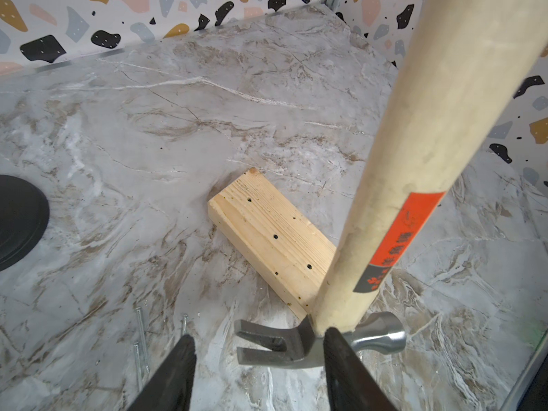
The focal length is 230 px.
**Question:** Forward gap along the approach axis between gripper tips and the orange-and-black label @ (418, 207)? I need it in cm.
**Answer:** roughly 2.0 cm

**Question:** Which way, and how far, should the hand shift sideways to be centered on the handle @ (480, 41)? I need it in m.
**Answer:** right 0.060 m

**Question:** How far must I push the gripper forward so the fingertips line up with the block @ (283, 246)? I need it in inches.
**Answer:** roughly 6.0 in

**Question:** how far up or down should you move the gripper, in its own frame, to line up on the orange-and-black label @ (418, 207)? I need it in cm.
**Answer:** up 4.9 cm

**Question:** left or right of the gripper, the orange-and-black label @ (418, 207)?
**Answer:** right

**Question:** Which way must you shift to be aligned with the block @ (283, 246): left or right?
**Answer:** right

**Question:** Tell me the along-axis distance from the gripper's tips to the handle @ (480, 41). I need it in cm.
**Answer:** roughly 1.1 cm

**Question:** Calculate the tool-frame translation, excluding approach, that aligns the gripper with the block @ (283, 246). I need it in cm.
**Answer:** right 3.6 cm and down 5.8 cm

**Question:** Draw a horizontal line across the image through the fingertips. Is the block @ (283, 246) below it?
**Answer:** no

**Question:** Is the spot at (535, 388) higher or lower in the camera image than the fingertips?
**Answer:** lower

